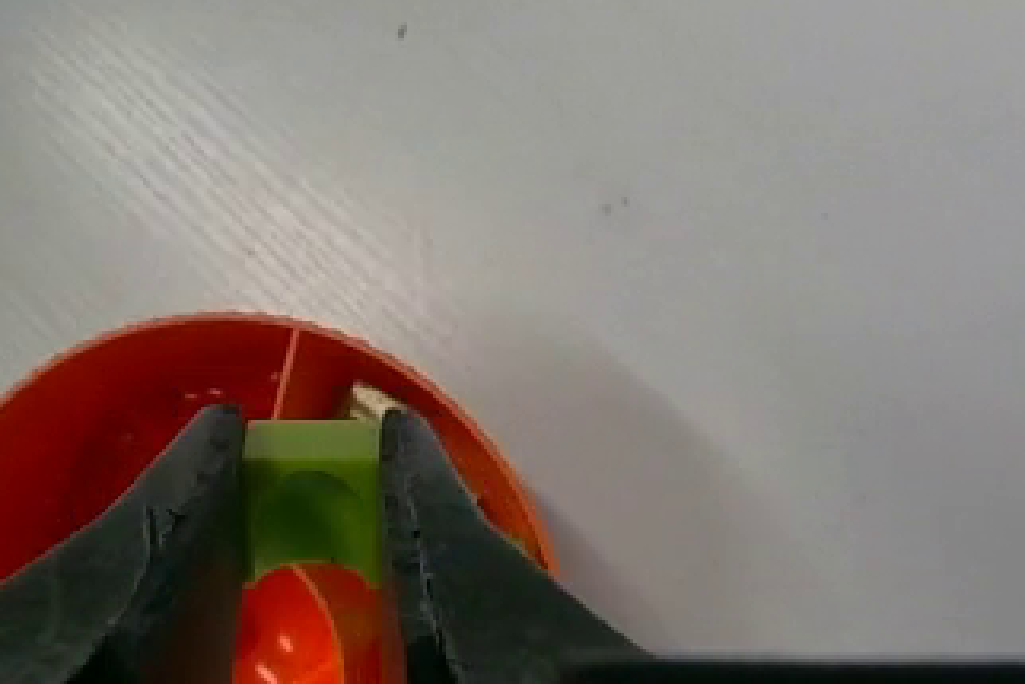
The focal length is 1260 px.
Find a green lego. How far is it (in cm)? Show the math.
Location: (313, 472)
Edges: (311, 421), (311, 561)
Apparent size = 561 - 421 = 140 px
True size ~ 1.6 cm
Distance = focal length * true size / apparent size = 1260 * 1.6 / 140 = 14.4 cm
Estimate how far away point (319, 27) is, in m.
0.380
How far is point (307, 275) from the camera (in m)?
0.367
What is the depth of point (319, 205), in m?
0.370
